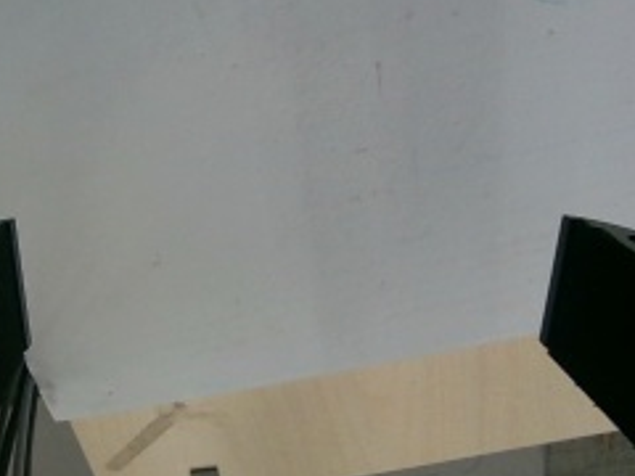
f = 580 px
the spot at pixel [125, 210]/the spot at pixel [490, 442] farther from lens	The spot at pixel [490, 442].
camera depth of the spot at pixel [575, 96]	321 mm.
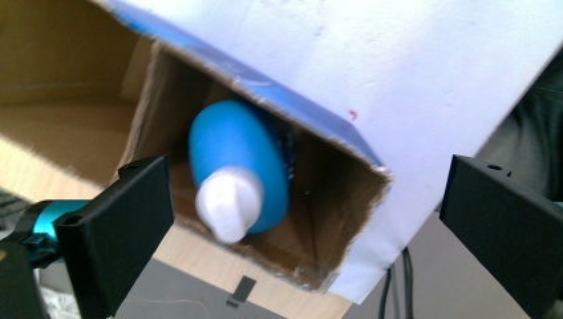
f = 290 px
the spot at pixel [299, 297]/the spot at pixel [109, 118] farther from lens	The spot at pixel [299, 297].
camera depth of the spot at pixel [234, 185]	133 mm.
